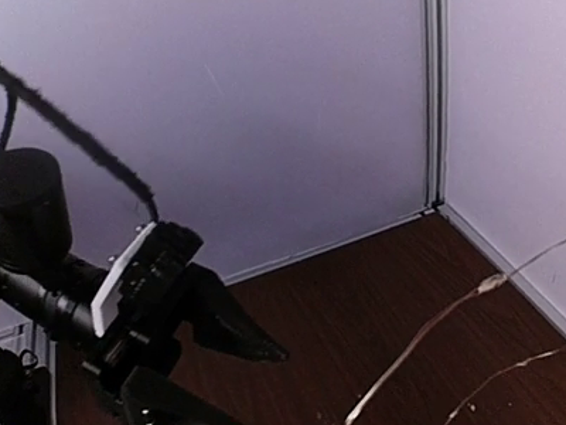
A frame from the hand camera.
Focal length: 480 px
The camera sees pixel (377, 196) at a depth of 85.6 centimetres.
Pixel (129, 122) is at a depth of 64.2 centimetres.
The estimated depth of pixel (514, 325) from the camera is 60.6 centimetres.
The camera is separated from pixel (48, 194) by 25.3 centimetres.
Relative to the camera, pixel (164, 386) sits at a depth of 25.0 centimetres.
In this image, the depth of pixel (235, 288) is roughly 76.3 centimetres.
